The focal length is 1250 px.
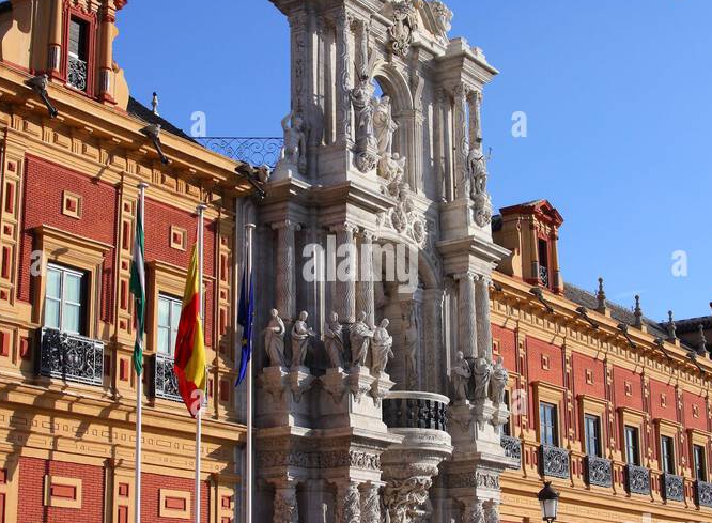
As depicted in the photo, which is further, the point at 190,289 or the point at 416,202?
the point at 416,202

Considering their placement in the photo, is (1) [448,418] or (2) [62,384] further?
(1) [448,418]

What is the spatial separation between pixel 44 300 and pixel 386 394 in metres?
7.27

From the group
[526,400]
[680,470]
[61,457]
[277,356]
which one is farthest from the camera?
[680,470]

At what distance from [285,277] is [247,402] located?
110 inches

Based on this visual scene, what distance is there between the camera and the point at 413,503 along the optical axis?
23821 mm

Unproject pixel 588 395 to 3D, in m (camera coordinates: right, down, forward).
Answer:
(6.38, 3.67, 34.13)

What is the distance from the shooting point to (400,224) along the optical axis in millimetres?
25380

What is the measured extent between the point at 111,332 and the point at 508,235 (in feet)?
53.9

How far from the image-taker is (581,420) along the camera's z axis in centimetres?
3358

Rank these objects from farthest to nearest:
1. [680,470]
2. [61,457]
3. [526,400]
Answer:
1. [680,470]
2. [526,400]
3. [61,457]

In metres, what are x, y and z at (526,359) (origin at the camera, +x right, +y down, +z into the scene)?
(4.32, 2.49, 31.55)

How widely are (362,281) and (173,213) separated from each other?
4.00 meters

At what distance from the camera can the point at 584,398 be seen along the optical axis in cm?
3385

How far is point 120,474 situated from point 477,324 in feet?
31.5

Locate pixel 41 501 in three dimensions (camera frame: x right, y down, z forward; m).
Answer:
(-4.59, 3.49, 18.10)

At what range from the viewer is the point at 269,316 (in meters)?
22.8

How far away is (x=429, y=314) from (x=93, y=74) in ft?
29.6

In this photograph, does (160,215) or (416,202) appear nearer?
(160,215)

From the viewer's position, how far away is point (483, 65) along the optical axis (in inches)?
1099

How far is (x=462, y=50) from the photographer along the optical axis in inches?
1077

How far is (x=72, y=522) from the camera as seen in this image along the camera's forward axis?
18491 millimetres

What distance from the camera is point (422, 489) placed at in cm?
2369
